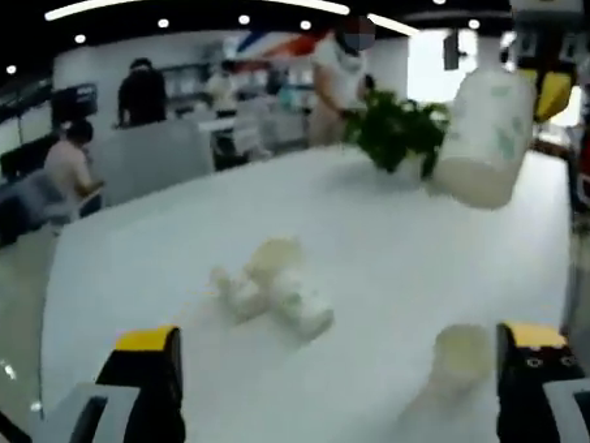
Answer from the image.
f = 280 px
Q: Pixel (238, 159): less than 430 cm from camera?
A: yes
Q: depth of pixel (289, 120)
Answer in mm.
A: 2927
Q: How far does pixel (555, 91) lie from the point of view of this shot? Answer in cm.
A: 11.2
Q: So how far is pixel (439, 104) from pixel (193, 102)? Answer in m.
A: 4.781
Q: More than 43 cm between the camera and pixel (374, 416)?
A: no
